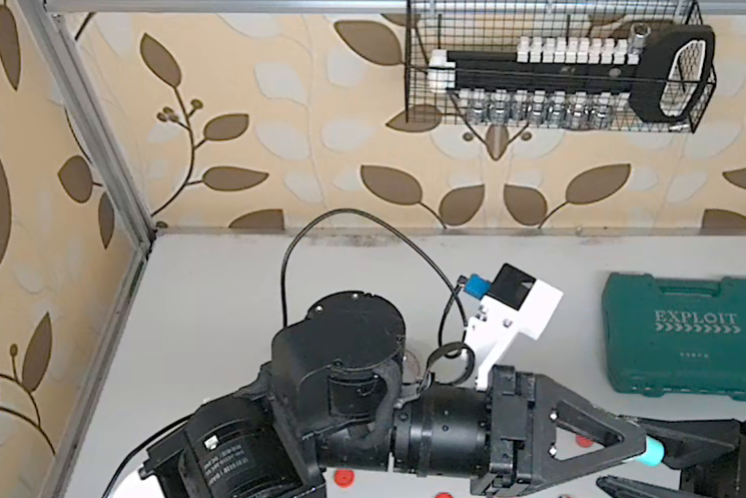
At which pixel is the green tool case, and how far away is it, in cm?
(727, 337), 103.8 cm
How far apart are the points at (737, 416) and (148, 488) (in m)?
0.819
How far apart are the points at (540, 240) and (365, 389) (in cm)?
87.3
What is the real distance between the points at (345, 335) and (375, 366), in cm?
2.5
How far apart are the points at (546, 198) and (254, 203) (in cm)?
48.4
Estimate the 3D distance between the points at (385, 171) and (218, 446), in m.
0.810
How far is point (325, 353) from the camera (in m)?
0.382
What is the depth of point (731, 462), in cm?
47.5
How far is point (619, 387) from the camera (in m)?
1.014
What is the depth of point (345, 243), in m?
1.218
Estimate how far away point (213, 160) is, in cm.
114.6
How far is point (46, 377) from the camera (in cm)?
99.9
